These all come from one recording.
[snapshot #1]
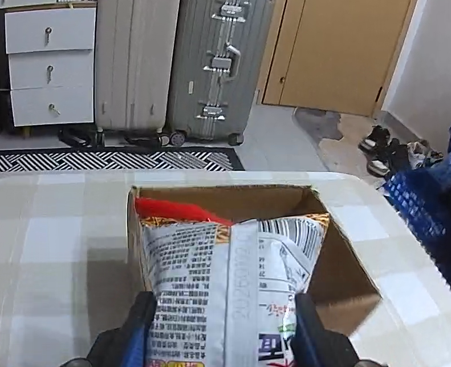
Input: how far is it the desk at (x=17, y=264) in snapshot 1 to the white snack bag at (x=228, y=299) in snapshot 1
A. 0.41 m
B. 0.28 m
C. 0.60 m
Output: A.
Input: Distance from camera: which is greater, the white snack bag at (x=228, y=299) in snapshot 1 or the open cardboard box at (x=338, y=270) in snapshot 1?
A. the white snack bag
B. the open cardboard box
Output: B.
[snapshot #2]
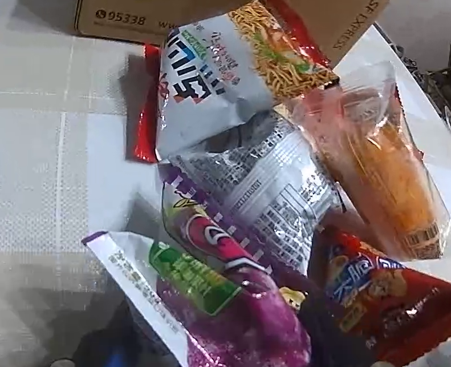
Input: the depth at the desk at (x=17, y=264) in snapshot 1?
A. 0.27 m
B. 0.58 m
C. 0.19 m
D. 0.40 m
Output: D.
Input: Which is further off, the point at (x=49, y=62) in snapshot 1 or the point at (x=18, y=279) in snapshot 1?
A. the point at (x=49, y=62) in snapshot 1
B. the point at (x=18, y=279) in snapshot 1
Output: A.
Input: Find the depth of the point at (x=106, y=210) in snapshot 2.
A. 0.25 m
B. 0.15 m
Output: B.
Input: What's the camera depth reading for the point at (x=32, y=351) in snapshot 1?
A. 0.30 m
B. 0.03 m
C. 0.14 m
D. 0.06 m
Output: A.
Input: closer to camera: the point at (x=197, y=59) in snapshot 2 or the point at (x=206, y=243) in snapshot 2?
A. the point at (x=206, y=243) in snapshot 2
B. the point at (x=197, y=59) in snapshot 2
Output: A.
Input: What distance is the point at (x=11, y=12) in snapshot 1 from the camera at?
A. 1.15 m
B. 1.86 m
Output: A.
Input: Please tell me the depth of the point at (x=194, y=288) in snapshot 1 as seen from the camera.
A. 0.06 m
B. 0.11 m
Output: B.
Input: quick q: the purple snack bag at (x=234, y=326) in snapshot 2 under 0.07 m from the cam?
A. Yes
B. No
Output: B.
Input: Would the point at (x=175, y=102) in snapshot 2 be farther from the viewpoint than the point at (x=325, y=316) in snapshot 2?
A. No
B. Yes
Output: B.
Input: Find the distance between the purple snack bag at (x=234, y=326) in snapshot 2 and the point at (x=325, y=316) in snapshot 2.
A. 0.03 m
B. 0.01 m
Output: A.
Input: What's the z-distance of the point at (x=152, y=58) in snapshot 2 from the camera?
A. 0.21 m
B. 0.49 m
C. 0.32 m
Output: A.
